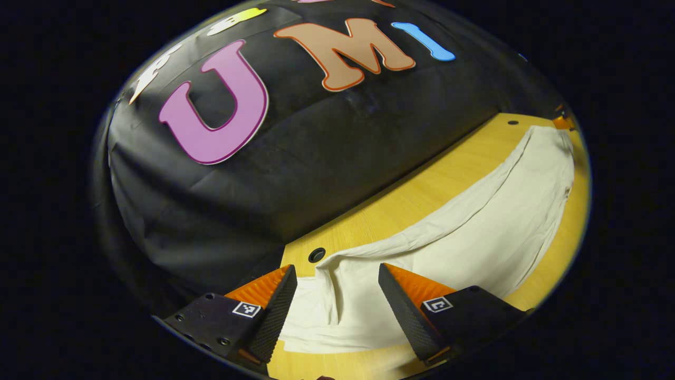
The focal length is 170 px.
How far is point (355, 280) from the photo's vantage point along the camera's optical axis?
264 mm

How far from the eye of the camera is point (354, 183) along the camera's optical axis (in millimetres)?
475

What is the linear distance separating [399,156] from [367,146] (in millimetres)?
110

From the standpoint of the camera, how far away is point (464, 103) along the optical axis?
1.232 feet

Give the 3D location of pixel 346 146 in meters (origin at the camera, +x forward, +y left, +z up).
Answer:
(0.405, -0.023, 0.128)

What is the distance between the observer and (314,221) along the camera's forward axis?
1.705 ft

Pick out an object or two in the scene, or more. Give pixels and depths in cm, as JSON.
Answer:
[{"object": "wooden table", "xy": [422, 184], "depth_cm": 42.9}]

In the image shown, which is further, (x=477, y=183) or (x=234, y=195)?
(x=234, y=195)

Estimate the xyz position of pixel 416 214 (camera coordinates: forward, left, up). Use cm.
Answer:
(34.6, -17.8, -5.5)

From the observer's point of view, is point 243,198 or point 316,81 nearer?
point 316,81

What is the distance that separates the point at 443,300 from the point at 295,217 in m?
0.47

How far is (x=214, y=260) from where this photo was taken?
17.54 inches

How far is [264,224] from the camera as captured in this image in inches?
18.88

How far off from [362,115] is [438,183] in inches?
10.95

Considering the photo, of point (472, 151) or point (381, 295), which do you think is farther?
point (472, 151)

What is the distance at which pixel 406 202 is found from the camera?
0.41m

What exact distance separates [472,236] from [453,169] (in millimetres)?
272

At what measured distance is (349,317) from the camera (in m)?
0.19
